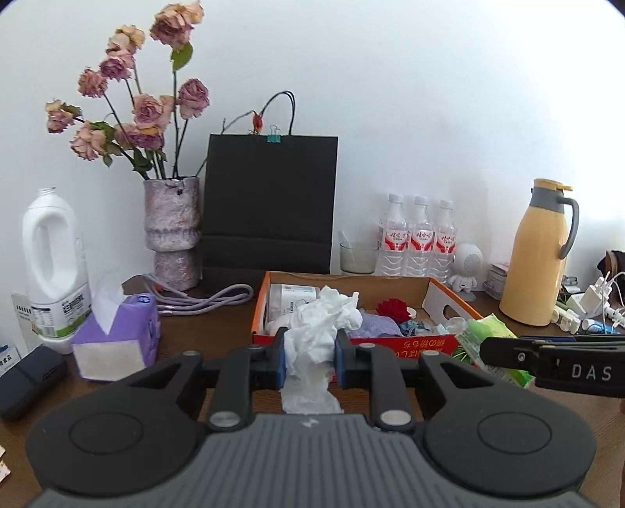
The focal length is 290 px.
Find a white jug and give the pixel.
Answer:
(53,266)

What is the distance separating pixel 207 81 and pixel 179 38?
0.876 ft

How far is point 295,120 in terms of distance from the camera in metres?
0.581

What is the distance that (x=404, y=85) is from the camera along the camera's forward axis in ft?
1.833

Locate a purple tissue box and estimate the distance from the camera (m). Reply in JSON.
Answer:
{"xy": [117, 336], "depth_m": 0.274}

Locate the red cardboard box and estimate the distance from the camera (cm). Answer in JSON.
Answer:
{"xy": [410, 343], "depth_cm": 32.8}

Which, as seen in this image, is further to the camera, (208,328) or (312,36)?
(312,36)

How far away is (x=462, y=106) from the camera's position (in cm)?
56.9

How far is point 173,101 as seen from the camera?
1.326 feet

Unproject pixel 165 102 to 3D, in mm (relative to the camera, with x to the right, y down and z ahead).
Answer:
(-249, -271, 397)

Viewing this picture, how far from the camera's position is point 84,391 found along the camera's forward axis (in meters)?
0.251

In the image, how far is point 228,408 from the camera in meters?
0.062

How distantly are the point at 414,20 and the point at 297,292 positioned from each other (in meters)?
0.704

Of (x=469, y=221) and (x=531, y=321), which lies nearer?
(x=531, y=321)

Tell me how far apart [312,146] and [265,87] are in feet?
0.697

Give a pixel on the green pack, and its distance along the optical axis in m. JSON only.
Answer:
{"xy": [490, 326], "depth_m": 0.182}

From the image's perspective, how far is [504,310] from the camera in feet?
1.787

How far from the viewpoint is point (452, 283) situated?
2.128 ft

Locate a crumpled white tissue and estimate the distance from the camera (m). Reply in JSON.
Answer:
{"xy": [321, 332], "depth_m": 0.128}

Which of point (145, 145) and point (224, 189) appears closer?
point (145, 145)

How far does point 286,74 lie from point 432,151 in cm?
37.4

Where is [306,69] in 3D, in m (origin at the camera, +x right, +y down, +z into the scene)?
(-0.010, -0.427, 0.548)

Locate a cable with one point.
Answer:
(204, 303)
